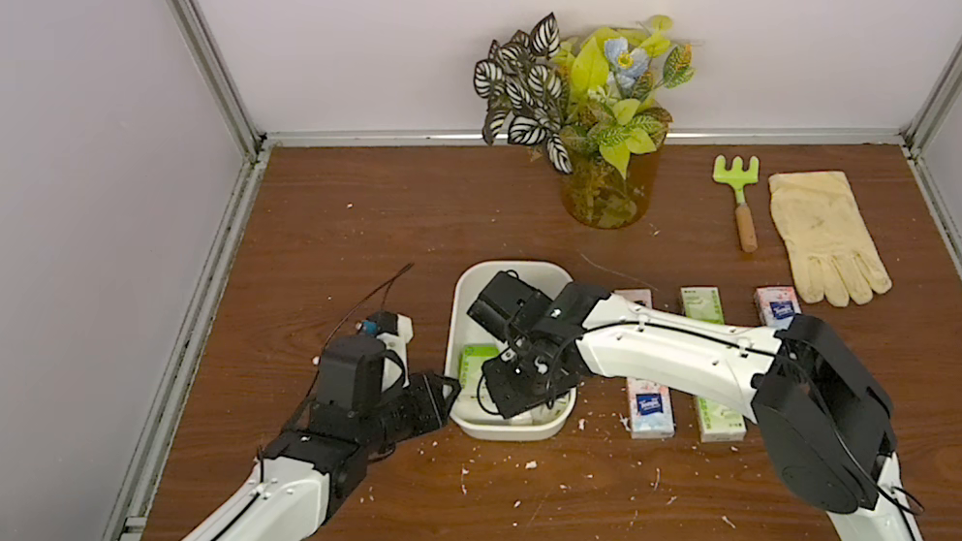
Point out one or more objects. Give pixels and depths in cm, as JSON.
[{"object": "amber vase with plants", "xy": [593, 97], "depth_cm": 98.3}]
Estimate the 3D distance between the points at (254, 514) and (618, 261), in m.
0.658
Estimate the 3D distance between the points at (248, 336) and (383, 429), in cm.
37.3
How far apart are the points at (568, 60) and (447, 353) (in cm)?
43.8
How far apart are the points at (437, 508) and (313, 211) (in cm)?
52.4
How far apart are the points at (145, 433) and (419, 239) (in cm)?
45.9
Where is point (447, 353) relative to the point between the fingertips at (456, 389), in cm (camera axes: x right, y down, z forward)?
-1.5, -4.1, 1.9
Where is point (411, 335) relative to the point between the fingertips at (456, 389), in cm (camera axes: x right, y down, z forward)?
-4.9, -7.6, -4.6
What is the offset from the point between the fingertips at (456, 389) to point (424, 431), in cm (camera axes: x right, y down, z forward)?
-2.3, 2.1, -9.9
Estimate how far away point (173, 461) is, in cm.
89.9
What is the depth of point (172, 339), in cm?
104.9
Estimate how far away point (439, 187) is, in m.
1.181
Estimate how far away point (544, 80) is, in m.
0.961
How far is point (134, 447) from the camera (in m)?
0.949
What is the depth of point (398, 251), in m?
1.095
